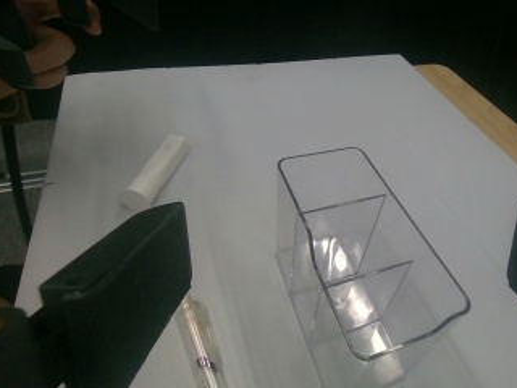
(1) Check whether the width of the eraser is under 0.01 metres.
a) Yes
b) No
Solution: b
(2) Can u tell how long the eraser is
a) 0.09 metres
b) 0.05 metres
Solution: a
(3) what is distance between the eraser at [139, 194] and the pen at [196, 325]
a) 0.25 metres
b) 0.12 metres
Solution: b
